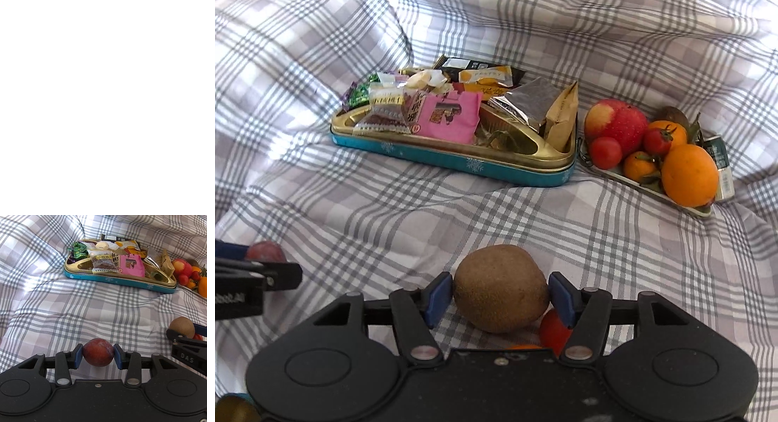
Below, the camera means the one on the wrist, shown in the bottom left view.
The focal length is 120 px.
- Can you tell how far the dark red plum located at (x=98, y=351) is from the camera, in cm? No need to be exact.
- 13 cm
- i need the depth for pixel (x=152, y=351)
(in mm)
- 190 mm
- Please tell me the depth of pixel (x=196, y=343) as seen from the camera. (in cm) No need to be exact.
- 12 cm
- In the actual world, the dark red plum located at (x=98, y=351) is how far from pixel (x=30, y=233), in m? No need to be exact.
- 0.28 m
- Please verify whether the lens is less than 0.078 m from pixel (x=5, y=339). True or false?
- false
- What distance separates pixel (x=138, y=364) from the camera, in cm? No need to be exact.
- 8 cm
